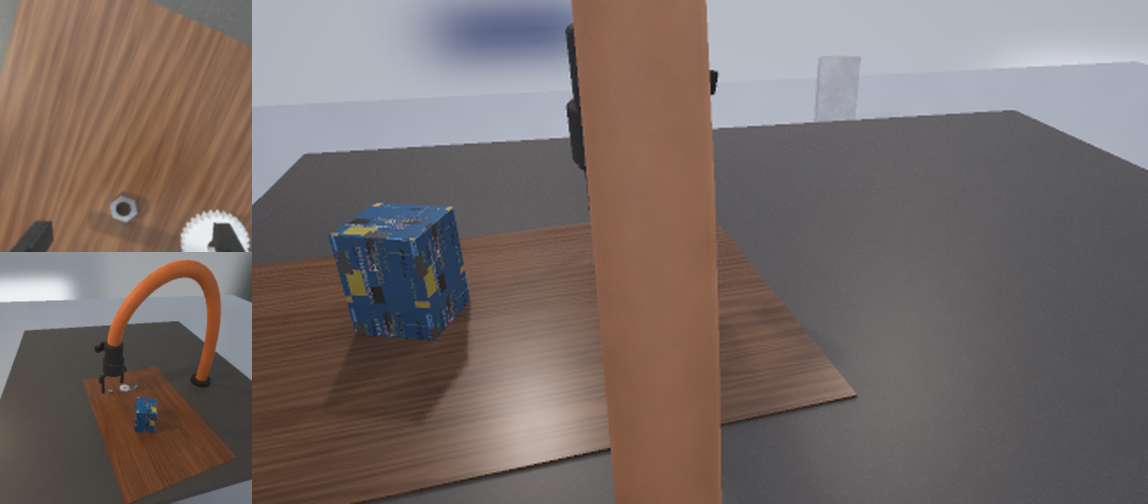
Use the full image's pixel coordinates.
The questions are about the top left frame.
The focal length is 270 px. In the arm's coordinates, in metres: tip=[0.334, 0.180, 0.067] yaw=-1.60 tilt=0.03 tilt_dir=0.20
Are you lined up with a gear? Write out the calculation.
Gear: pixel (201, 237)
Spot straight below the gripper: (135, 212)
Gap right in the image ≈ 0.043 m
Gap up in the image ≈ -0.014 m
Image right, in the arm's axes = (cos(yaw), sin(yaw)) = (cos(-1.60), sin(-1.60)) = (-0.029, -1.000)
Image up, in the arm's axes = (-sin(yaw), cos(yaw)) = (1.000, -0.029)
Move = gap right * image right + gap up * image up = 0.043 * (-0.029, -1.000) + (-0.014) * (1.000, -0.029) = (-0.015, -0.043) m
Target = tip + move = (0.334, 0.180) + (-0.015, -0.043) = (0.319, 0.137) m
Length of the move = sqrt((-0.015)^2 + (-0.043)^2) = 0.046 m
Lined up (within 0.02 m)? 0.046 >= 0.02, so no
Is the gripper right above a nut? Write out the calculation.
Nut: pixel (120, 212)
Spot straight below the gripper: (135, 212)
Gap right in the image ≈ -0.010 m
Gap up in the image ≈ 0.002 m
Image right, in the arm's axes = (cos(yaw), sin(yaw)) = (cos(-1.60), sin(-1.60)) = (-0.029, -1.000)
Image up, in the arm's axes = (-sin(yaw), cos(yaw)) = (1.000, -0.029)
Move = gap right * image right + gap up * image up = -0.010 * (-0.029, -1.000) + 0.002 * (1.000, -0.029) = (0.002, 0.010) m
Target = tip + move = (0.334, 0.180) + (0.002, 0.010) = (0.336, 0.190) m
Length of the move = sqrt(0.002^2 + 0.010^2) = 0.010 m
Lined up (within 0.02 m)? 0.010 < 0.02, so yes
